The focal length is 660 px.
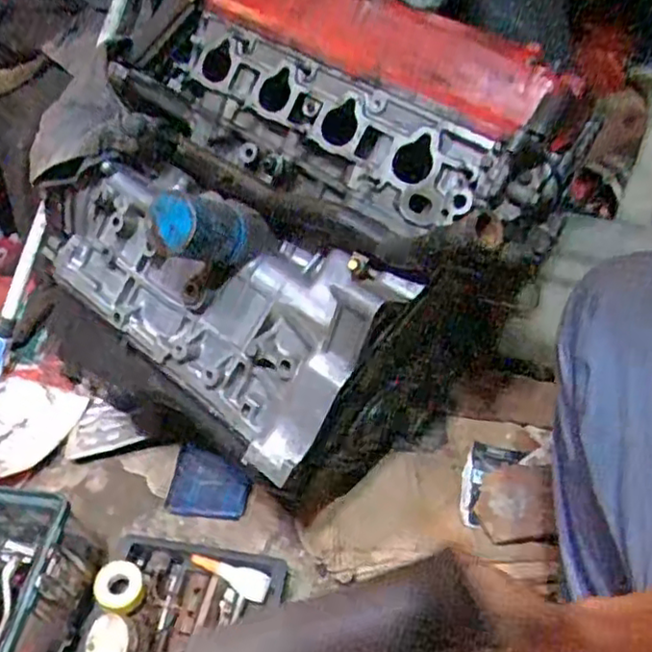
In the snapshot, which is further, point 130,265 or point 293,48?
point 130,265

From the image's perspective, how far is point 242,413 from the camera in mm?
682

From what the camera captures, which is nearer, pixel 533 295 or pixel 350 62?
pixel 350 62

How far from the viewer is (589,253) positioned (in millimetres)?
821

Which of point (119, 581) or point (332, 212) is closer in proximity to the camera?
point (332, 212)

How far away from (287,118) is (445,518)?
508 mm

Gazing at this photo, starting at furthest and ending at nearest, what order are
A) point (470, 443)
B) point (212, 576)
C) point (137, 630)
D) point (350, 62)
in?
point (470, 443) → point (212, 576) → point (137, 630) → point (350, 62)

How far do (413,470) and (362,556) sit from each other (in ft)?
0.496

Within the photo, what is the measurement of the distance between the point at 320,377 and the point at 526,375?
1.270 feet

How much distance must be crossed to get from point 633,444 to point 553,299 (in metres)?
0.378

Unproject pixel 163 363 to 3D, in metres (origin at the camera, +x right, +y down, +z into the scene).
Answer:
(-0.181, 0.041, 0.734)

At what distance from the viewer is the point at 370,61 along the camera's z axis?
2.064ft

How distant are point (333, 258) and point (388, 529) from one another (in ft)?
1.125

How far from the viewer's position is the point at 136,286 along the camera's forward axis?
0.764 m

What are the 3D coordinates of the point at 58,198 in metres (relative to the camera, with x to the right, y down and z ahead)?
(-0.328, -0.156, 0.795)

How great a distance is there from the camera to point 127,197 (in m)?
0.757

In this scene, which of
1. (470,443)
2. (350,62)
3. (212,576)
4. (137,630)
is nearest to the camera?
(350,62)

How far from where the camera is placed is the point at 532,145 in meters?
0.570

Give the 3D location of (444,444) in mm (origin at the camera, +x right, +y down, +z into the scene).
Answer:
(159, 159, 905)

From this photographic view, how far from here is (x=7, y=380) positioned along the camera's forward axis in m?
1.019

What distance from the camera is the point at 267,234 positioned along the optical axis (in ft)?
2.344

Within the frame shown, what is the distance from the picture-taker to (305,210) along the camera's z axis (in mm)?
674

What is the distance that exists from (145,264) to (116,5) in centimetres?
37.6
